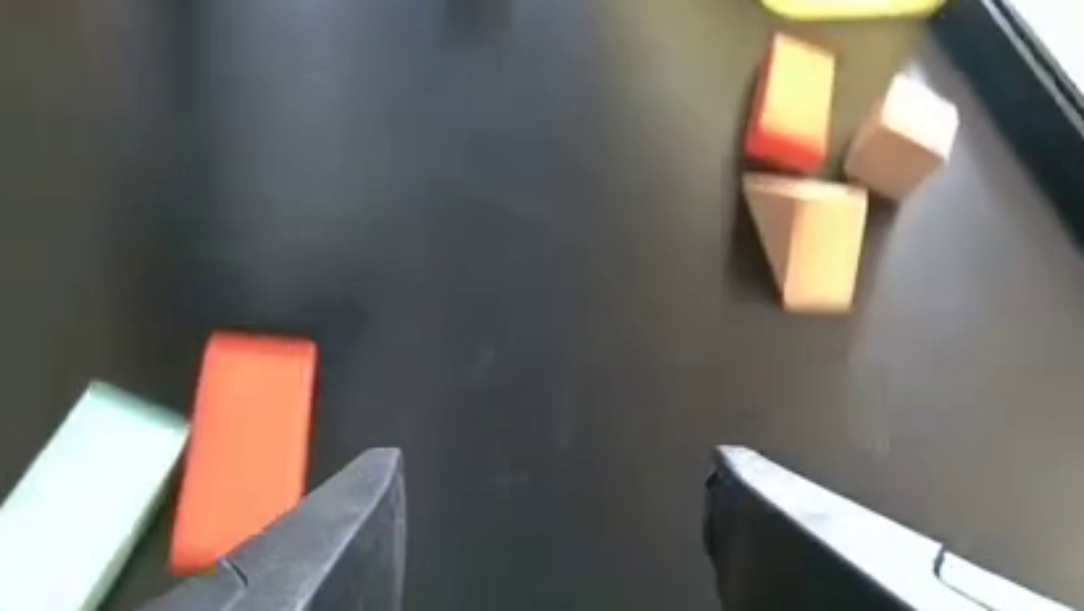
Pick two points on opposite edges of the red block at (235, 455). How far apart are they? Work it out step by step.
Real size ~ 3.0 cm
Edges: (188, 449), (305, 465)
Size in pixels = sqrt((305 - 188)**2 + (465 - 449)**2) = 118 px
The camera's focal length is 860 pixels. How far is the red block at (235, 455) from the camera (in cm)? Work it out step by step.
Depth = focal length * real size / size in pixels = 860 * 3.0 / 118 = 21.9 cm
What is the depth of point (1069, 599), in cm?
28.1
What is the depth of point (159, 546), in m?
0.222
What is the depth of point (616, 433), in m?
0.273
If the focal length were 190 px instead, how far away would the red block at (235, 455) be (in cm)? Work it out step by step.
Depth = focal length * real size / size in pixels = 190 * 3.0 / 118 = 4.8 cm
